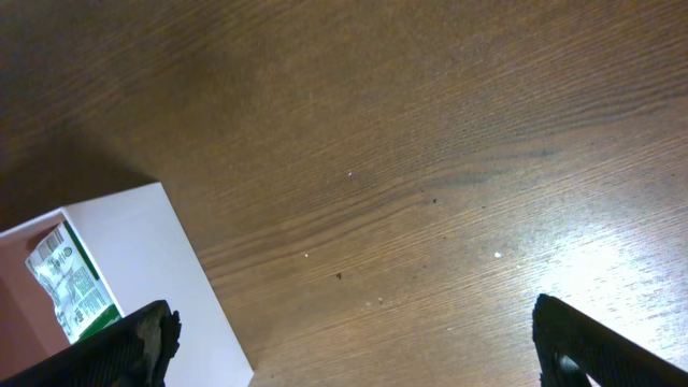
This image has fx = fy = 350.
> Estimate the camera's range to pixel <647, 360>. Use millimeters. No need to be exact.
62
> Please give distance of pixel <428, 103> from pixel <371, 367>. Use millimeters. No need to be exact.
224
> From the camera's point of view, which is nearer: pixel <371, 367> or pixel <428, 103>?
pixel <428, 103>
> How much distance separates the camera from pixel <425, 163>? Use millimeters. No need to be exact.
263
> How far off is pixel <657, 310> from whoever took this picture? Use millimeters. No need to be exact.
266
